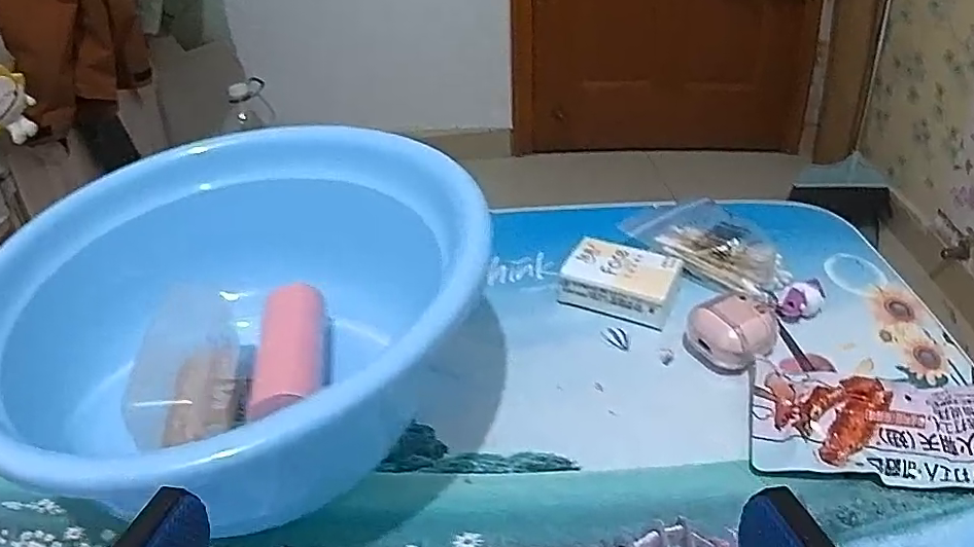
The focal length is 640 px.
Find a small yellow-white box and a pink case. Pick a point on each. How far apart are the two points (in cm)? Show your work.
Small yellow-white box: pixel (620, 270), depth: about 35.3 cm
Pink case: pixel (728, 322), depth: about 30.5 cm
Gap in the image plane: about 5.4 cm
Depth gap = 35.3 - 30.5 = 4.8 cm
Total distance = sqrt(gap in the image plane^2 + depth gap^2) = sqrt(5.4^2 + 4.8^2) = 7.2 cm
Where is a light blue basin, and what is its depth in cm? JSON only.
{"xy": [84, 425], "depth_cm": 28.4}
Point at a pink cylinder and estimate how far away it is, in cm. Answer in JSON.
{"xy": [290, 348], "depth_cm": 28.9}
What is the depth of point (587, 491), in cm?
26.1
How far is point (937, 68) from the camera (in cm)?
113.6
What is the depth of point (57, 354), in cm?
28.0
